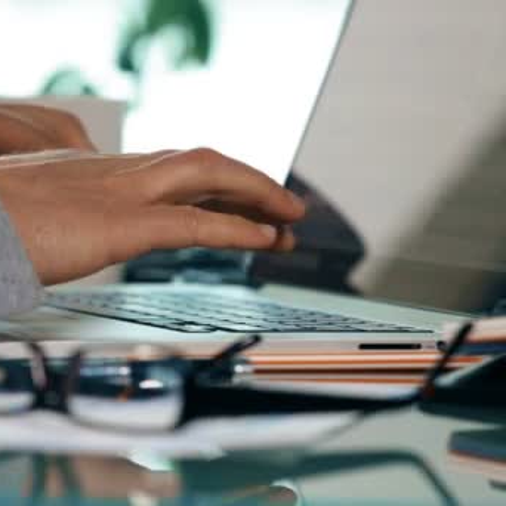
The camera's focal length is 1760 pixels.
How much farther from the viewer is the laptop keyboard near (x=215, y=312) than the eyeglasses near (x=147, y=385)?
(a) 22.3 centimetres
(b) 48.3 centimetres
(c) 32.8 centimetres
(c) 32.8 centimetres
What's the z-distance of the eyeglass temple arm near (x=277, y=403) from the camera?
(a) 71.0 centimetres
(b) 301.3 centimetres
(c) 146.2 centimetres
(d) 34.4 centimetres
(a) 71.0 centimetres
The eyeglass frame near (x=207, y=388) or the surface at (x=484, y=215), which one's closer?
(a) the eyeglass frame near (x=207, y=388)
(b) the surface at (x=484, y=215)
(a) the eyeglass frame near (x=207, y=388)
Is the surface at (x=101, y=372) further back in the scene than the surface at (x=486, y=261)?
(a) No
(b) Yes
(a) No
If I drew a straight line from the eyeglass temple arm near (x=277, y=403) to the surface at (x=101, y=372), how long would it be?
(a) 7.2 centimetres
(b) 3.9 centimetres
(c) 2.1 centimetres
(a) 7.2 centimetres
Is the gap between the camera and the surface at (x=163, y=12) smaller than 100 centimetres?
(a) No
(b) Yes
(a) No
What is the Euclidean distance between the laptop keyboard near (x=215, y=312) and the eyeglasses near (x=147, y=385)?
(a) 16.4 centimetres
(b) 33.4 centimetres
(b) 33.4 centimetres
